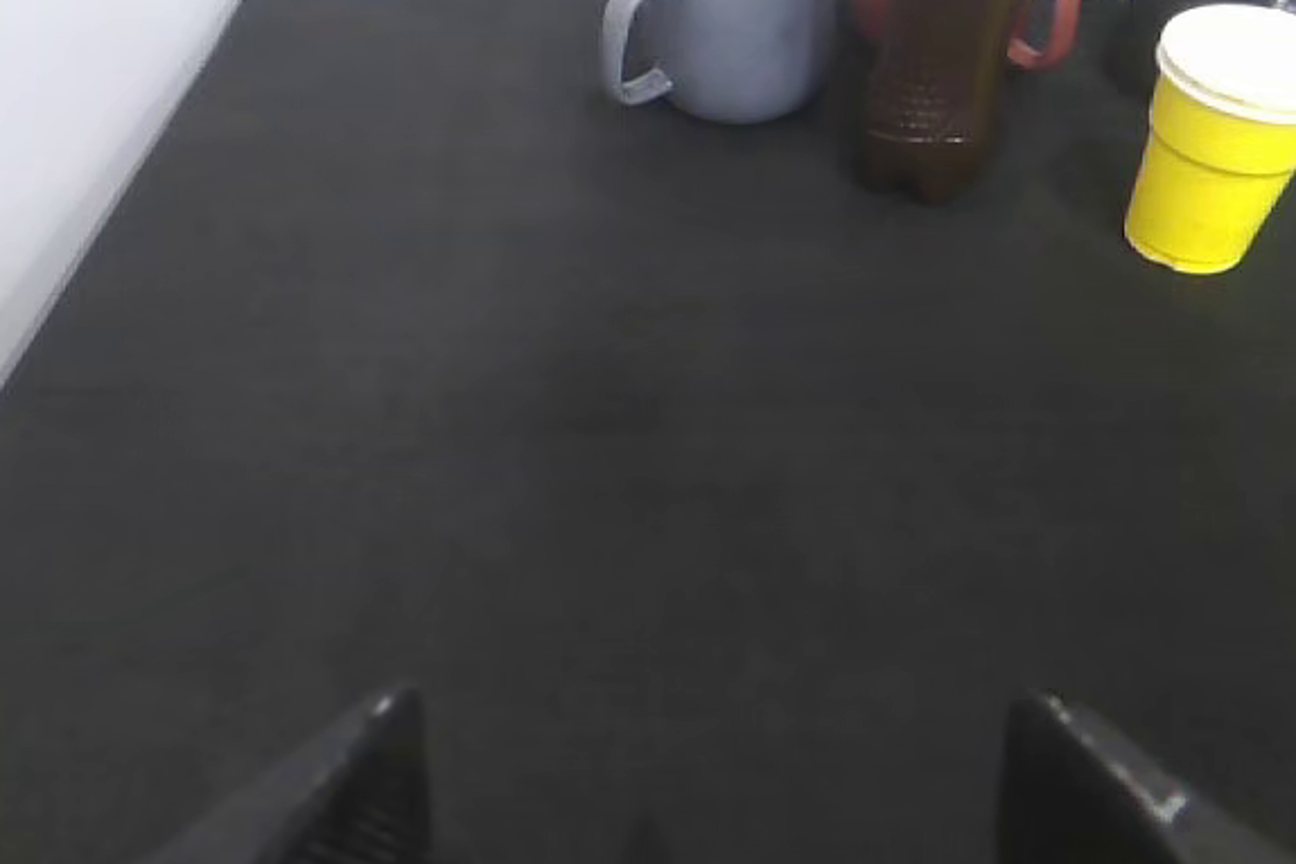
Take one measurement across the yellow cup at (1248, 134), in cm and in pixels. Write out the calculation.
True size ≈ 9.9 cm
Endpoints: (1223, 270), (1272, 10)
Apparent size = √((1272 − 1223)² + (270 − 10)²) = 265 px
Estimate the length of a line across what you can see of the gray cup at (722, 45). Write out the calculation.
True size ≈ 9.8 cm
Endpoints: (601, 45), (829, 45)
Apparent size = 829 − 601 = 228 px
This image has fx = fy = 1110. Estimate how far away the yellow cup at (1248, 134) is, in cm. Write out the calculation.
Depth = focal length × true size / apparent size = 1110 × 9.9 / 265 = 41.5 cm
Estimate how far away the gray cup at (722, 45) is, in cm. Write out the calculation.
Depth = focal length × true size / apparent size = 1110 × 9.8 / 228 = 47.7 cm
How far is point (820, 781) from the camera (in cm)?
30.5
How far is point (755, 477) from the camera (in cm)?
37.6
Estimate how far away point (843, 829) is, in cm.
29.6
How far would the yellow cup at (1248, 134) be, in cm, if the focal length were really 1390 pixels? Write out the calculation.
Depth = focal length × true size / apparent size = 1390 × 9.9 / 265 = 51.9 cm
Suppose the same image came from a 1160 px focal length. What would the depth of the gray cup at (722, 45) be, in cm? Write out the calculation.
Depth = focal length × true size / apparent size = 1160 × 9.8 / 228 = 49.9 cm
